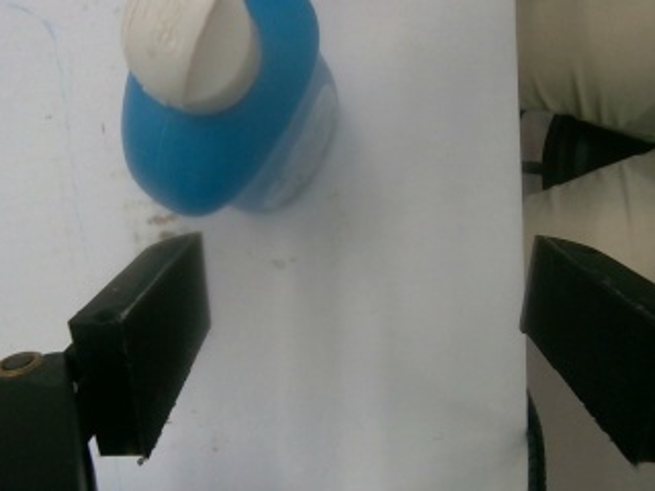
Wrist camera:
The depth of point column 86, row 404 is 7.2 centimetres.
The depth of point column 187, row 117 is 12.3 centimetres.
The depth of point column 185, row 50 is 9.9 centimetres.
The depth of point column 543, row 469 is 32.0 centimetres.
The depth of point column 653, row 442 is 7.2 centimetres.
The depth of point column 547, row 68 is 41.9 centimetres.
